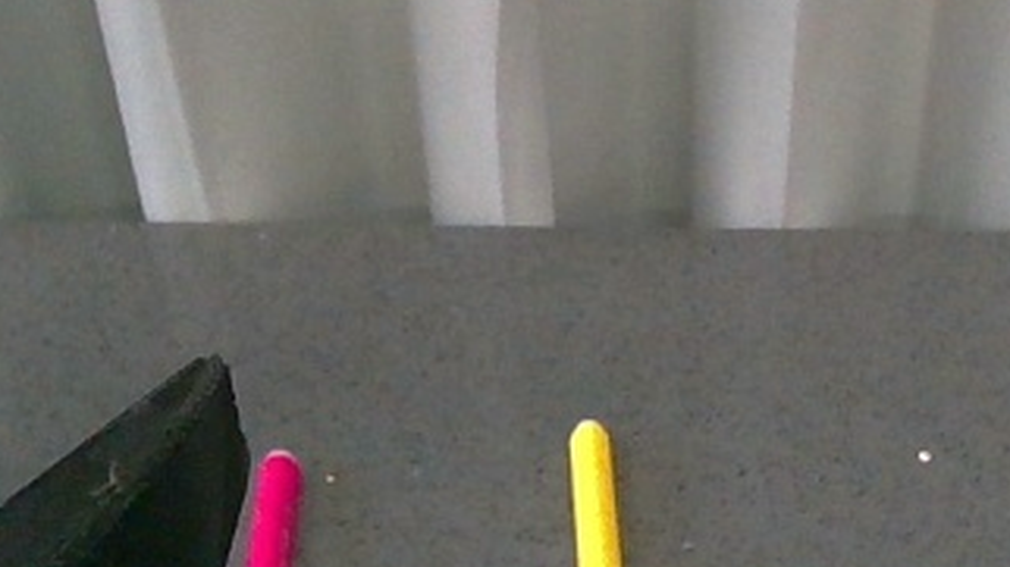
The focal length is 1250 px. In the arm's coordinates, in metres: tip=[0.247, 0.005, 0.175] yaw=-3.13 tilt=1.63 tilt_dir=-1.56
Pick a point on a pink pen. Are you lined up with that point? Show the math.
Pink pen: pixel (277, 490)
Going straight down, the gripper lands: below the image
Offset right in the image ≈ -0.152 m
Offset up in the image ≈ 0.280 m
Image right, in the arm's axes = (cos(yaw), sin(yaw)) = (cos(-3.13), sin(-3.13)) = (-1.000, -0.012)
Image up, in the arm's axes = (-sin(yaw), cos(yaw)) = (0.012, -1.000)
Move = offset right × image right + offset up × image up = -0.152 × (-1.000, -0.012) + 0.280 × (0.012, -1.000) = (0.155, -0.278) m
Goal = tip + move = (0.247, 0.005) + (0.155, -0.278) = (0.402, -0.273) m
Distance to move = √(0.155² + (-0.278)²) = 0.318 m
Lined up (within 0.02 m)? 0.318 ≥ 0.02, so no
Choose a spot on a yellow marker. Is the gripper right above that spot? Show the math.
Yellow marker: pixel (600, 552)
Going straight down, the gripper lands: below the image
Offset right in the image ≈ -0.028 m
Offset up in the image ≈ 0.250 m
Image right, in the arm's axes = (cos(yaw), sin(yaw)) = (cos(-3.13), sin(-3.13)) = (-1.000, -0.012)
Image up, in the arm's axes = (-sin(yaw), cos(yaw)) = (0.012, -1.000)
Move = offset right × image right + offset up × image up = -0.028 × (-1.000, -0.012) + 0.250 × (0.012, -1.000) = (0.031, -0.250) m
Goal = tip + move = (0.247, 0.005) + (0.031, -0.250) = (0.278, -0.245) m
Distance to move = √(0.031² + (-0.250)²) = 0.252 m
Lined up (within 0.02 m)? 0.252 ≥ 0.02, so no
